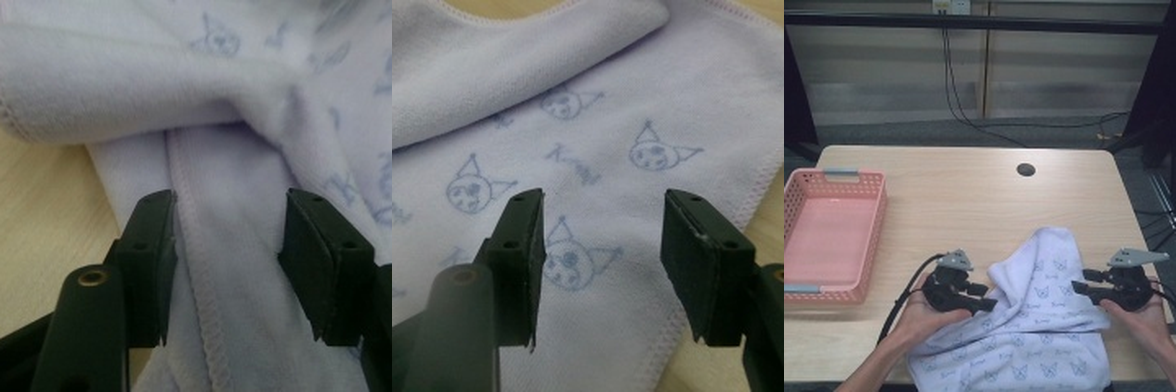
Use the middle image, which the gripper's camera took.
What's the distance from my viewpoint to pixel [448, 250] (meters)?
0.127m
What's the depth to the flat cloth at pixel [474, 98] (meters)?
0.170m
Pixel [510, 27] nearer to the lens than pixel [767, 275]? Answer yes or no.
No
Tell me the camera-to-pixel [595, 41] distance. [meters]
0.184m
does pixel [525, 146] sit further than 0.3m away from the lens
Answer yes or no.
No
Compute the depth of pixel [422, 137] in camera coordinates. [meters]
0.169m
